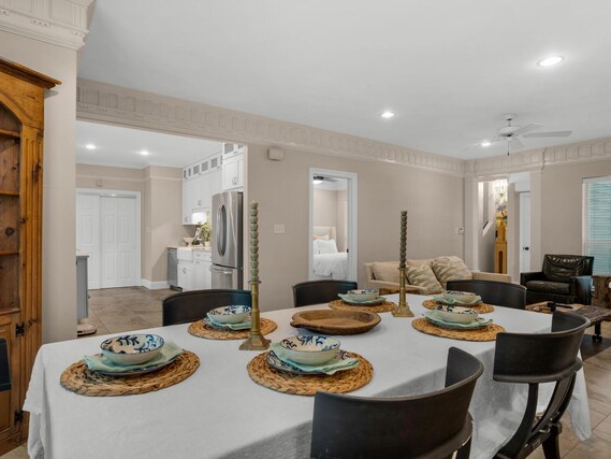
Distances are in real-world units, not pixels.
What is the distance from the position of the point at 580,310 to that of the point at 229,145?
14.1 feet

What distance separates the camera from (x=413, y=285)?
4.84 metres

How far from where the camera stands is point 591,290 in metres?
4.91

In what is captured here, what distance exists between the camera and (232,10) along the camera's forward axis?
7.46 ft

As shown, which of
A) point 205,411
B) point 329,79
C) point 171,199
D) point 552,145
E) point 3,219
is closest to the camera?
point 205,411

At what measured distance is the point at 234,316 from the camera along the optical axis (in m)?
1.54

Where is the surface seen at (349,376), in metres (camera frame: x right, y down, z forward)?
(0.12, 0.40, 1.04)

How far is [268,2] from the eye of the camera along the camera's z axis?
221 cm

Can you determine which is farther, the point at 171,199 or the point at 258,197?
the point at 171,199

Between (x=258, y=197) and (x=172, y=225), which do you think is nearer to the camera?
(x=258, y=197)

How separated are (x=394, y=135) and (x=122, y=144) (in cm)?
409

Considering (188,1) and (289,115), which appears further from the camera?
(289,115)

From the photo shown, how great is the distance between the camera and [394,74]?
3.21 m

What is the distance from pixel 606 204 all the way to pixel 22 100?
261 inches

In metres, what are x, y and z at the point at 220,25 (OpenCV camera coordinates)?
(-0.55, -1.32, 2.44)

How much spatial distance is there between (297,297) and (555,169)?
209 inches

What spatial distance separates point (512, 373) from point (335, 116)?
3.63 m

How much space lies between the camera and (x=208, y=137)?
3985 mm

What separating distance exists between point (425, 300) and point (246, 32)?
6.79ft

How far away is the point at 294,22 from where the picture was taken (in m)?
2.41

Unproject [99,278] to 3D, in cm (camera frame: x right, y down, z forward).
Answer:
(-409, 98, 742)

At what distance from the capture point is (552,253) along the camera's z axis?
580 centimetres

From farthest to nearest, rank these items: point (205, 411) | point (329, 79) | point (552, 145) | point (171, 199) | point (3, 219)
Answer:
point (171, 199) > point (552, 145) > point (329, 79) > point (3, 219) > point (205, 411)
